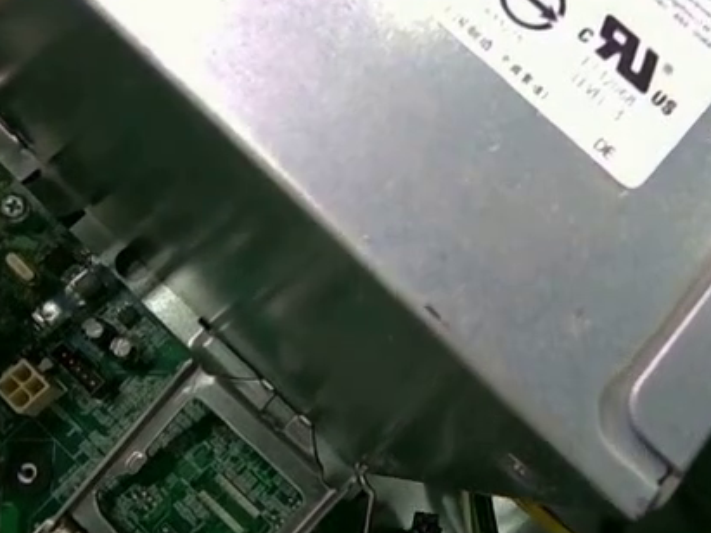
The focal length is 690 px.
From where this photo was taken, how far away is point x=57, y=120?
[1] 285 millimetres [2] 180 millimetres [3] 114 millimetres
3
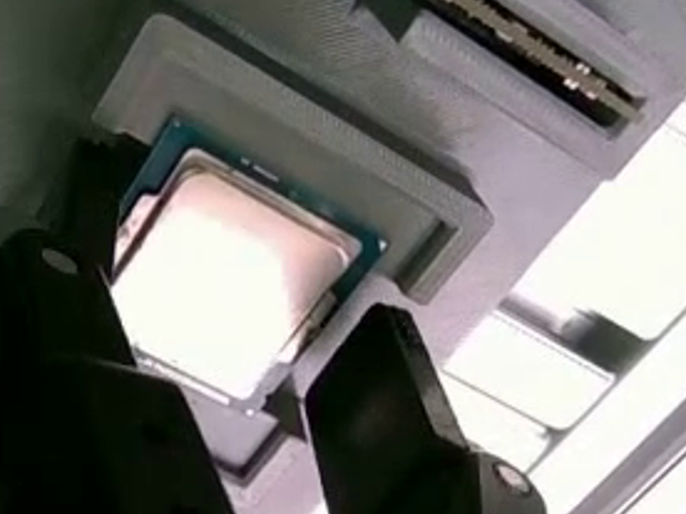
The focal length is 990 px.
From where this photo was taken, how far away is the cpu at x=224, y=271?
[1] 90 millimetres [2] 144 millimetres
2
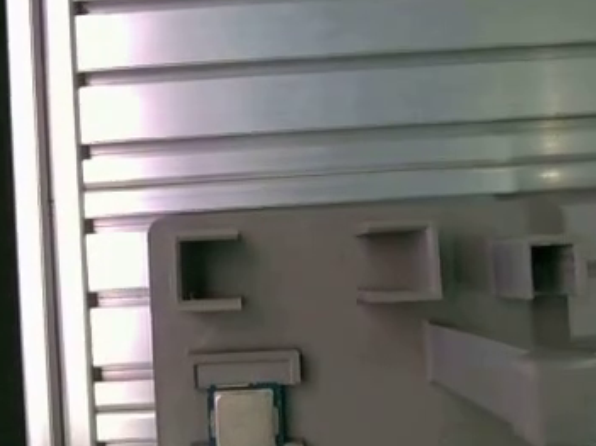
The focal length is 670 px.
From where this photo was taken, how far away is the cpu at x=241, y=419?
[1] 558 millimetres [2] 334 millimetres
2
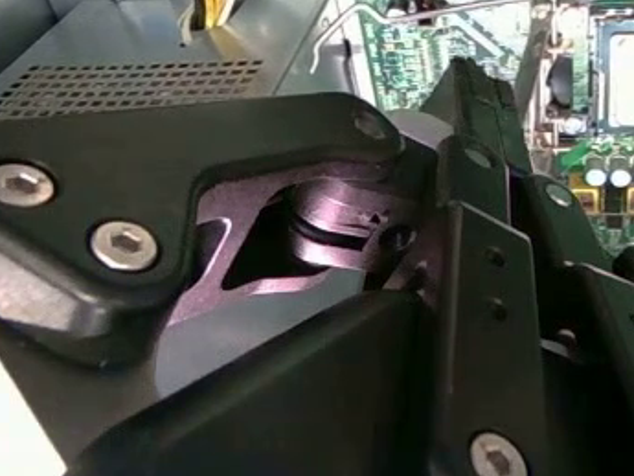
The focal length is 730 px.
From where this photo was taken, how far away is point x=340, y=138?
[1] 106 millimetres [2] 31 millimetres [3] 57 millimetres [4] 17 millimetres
1
